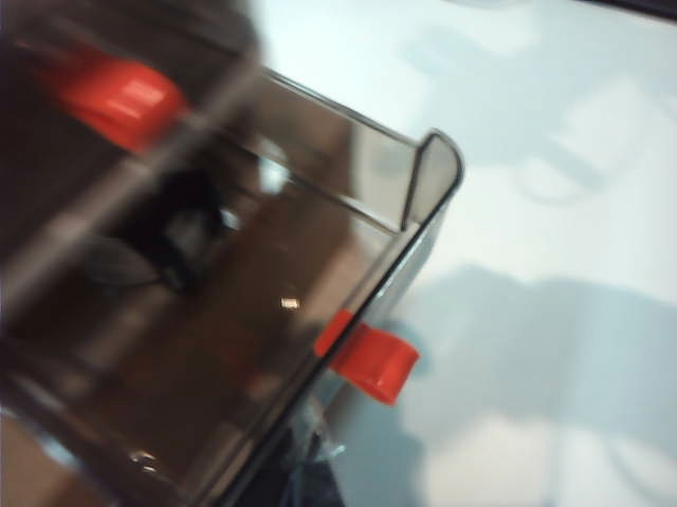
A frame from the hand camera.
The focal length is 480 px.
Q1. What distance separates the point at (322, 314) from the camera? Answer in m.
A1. 0.247

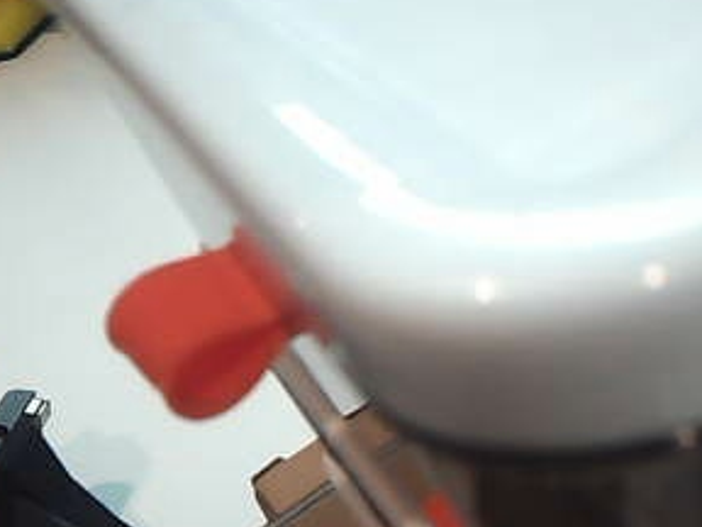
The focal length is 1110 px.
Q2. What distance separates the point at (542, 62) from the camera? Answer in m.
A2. 0.069

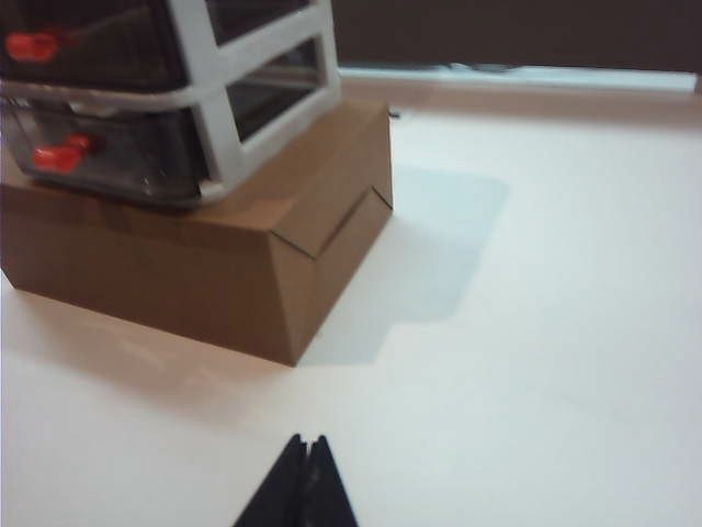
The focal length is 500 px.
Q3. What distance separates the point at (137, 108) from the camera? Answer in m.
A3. 0.217

